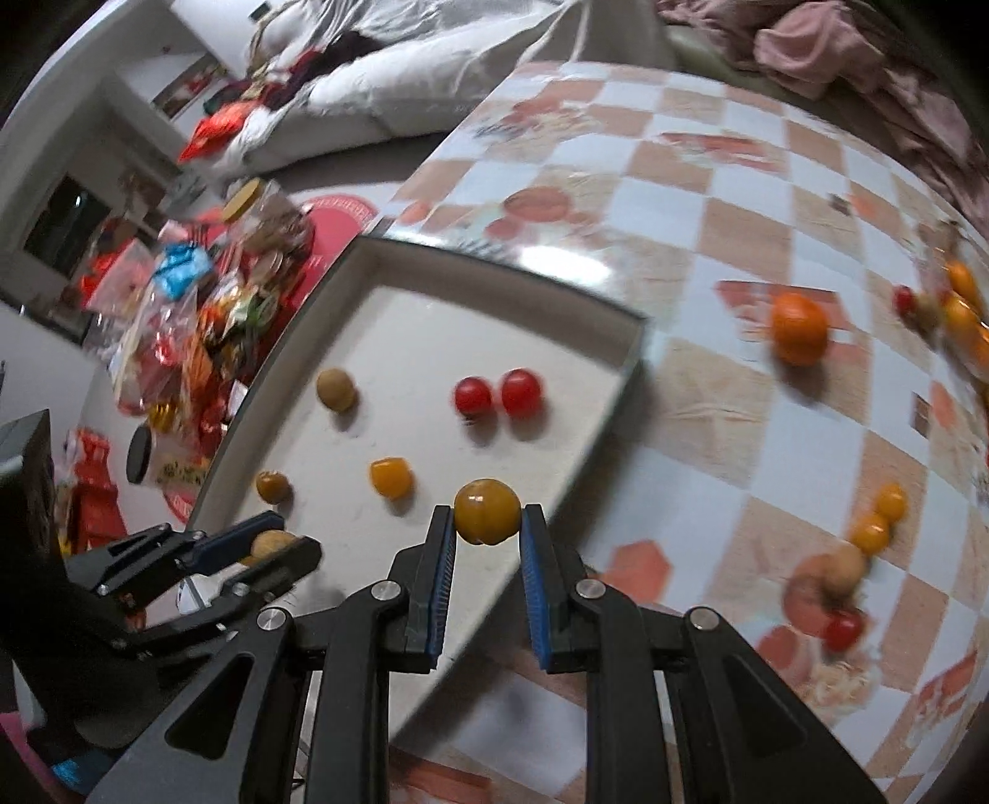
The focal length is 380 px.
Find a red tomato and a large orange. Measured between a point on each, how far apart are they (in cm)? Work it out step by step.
Red tomato: at (520, 386), depth: about 17.6 cm
Large orange: at (798, 319), depth: about 13.0 cm
Gap across the image: about 13.7 cm
Depth gap = 17.6 - 13.0 = 4.6 cm
Straight-line distance = sqrt(gap across the image^2 + depth gap^2) = sqrt(13.7^2 + 4.6^2) = 14.5 cm
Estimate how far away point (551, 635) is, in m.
0.067
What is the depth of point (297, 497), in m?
0.219
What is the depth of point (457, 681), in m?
0.160
